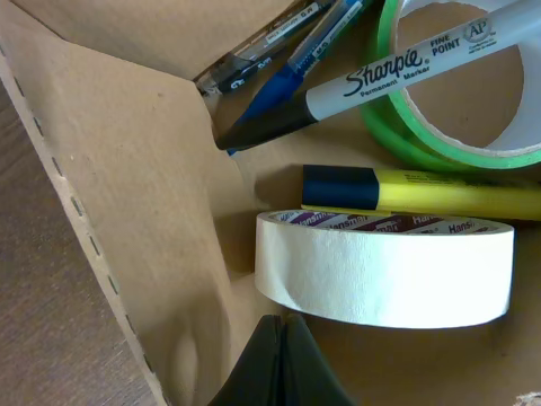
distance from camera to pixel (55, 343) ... 0.199 meters
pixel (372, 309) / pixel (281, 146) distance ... 0.102 meters
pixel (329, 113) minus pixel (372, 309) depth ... 0.036 meters
